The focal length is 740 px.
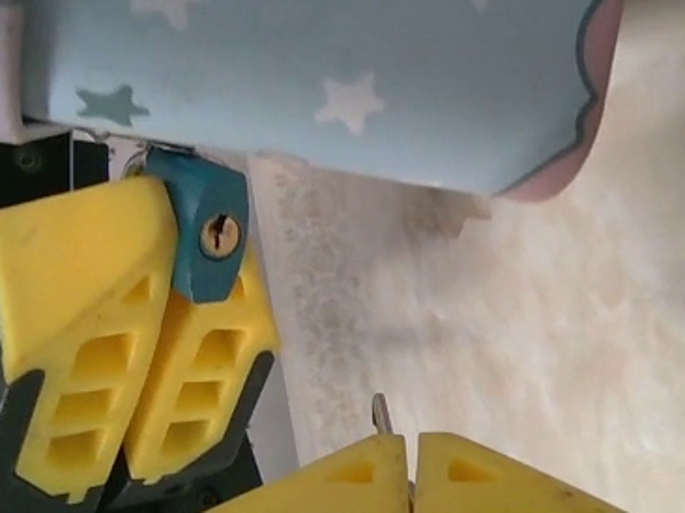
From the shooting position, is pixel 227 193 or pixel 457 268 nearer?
pixel 227 193

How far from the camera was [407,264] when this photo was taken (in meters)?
0.27

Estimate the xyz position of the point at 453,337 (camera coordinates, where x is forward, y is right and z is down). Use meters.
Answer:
(0.236, 0.036, 0.026)

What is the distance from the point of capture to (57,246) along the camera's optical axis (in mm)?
138

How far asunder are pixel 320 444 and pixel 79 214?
1.456 ft

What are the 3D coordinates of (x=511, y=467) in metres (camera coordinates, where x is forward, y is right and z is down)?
(0.081, 0.019, 0.023)

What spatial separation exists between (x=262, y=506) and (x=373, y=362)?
0.914 feet

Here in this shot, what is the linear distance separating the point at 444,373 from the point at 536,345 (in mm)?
76

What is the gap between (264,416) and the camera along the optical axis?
2.459ft

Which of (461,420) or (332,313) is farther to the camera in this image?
(332,313)

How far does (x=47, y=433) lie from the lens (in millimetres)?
142

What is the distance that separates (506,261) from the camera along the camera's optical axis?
0.617 ft

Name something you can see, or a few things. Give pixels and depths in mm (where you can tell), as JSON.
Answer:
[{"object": "key", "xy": [377, 409]}, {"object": "padlock", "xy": [206, 240], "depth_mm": 135}]

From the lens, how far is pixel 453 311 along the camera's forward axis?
0.762ft

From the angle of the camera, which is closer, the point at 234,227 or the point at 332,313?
the point at 234,227

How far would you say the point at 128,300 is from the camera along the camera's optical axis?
0.14m

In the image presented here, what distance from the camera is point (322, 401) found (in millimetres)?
514

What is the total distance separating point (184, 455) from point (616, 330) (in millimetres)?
96
